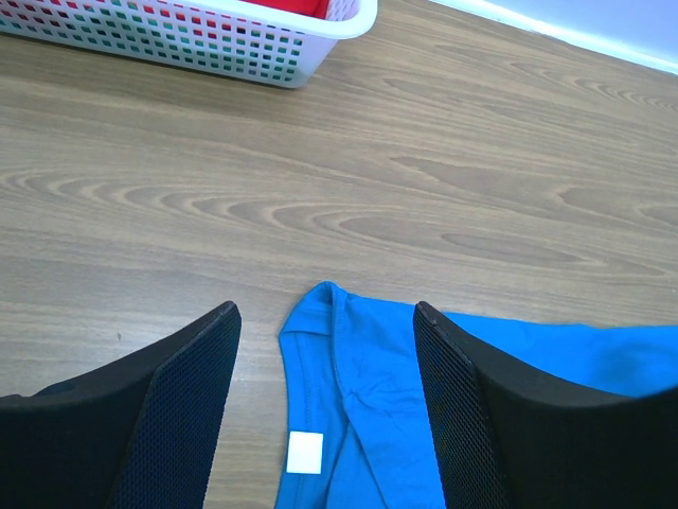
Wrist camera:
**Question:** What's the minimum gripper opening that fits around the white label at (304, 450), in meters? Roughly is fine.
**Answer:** About 0.02m, judging by the image.

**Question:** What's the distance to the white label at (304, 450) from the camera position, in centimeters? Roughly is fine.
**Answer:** I'd say 28cm.

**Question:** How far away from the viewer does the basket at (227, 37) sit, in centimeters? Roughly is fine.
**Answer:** 31cm from the camera.

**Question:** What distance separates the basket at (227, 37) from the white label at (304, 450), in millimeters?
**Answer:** I'd say 303mm.

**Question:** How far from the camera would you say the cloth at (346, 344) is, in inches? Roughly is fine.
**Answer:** 12in or so.

